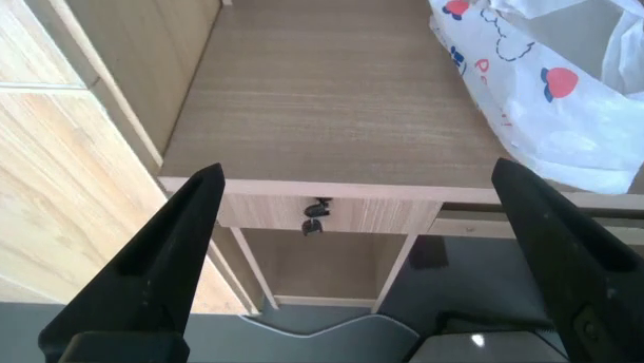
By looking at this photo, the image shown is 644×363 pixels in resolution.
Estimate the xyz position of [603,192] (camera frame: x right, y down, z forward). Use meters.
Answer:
(0.276, 0.011, 0.337)

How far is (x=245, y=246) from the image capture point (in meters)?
0.600

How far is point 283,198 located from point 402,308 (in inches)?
28.40

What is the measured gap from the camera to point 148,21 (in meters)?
0.355

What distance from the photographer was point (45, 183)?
40.8 cm

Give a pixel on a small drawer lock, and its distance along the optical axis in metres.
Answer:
[316, 215], 0.415 metres

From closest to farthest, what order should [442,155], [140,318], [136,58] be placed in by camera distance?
[140,318] < [136,58] < [442,155]

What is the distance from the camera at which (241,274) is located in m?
0.755

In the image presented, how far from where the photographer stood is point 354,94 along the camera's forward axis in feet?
1.458

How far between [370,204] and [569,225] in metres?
0.341

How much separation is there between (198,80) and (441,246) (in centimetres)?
90.5

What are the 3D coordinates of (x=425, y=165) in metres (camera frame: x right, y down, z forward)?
(0.114, -0.017, 0.382)

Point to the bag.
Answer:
[578,108]

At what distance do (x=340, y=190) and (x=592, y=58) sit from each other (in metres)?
0.365

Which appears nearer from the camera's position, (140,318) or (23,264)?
(140,318)

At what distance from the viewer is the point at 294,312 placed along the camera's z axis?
98.7 centimetres

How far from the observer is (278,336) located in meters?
0.953

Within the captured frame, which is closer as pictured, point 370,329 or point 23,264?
point 23,264

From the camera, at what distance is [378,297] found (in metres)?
0.834
